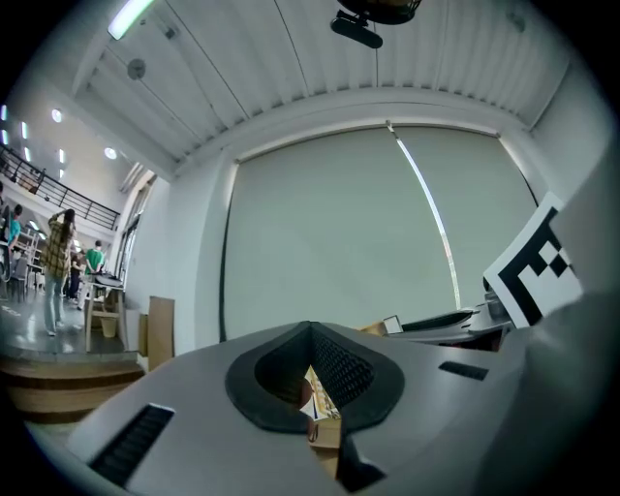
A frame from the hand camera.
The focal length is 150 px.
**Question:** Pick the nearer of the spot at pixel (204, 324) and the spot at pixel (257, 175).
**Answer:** The spot at pixel (204, 324)

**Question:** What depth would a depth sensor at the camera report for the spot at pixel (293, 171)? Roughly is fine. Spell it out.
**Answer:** Forty-nine inches

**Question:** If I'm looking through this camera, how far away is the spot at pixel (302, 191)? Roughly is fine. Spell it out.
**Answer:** Forty-five inches

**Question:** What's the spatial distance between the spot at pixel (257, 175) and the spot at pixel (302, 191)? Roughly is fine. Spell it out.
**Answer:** Twenty-three inches

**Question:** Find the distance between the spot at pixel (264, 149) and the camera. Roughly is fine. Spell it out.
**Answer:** Fifty-five inches

